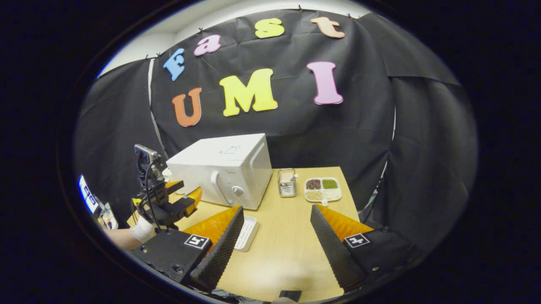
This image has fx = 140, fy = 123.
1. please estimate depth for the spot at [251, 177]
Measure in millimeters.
461 millimeters
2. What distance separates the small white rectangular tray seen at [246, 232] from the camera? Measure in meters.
0.38 meters
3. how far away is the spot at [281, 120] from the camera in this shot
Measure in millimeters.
760 millimeters
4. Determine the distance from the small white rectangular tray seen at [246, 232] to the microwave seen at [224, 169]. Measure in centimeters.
25 centimeters
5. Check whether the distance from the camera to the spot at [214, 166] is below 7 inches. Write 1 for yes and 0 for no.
0
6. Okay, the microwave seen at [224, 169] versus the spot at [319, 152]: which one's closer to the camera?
The microwave seen at [224, 169]
